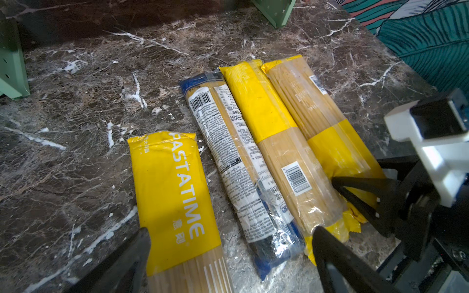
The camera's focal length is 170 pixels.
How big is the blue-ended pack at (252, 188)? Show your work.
Physical size ≈ 26.4 cm
Edge pixels: (204, 73), (283, 262)
Apparent size = √((283 − 204)² + (262 − 73)²) = 205 px
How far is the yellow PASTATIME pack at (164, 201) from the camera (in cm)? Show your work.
Physical size ≈ 8.1 cm
Edge pixels: (137, 206), (209, 195)
Apparent size = √((209 − 137)² + (206 − 195)²) = 73 px
Distance = focal length × physical size / apparent size = 170 × 8.1 / 73 = 18.9 cm
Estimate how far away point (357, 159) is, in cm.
22.6
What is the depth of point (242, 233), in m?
0.211
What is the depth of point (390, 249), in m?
0.231
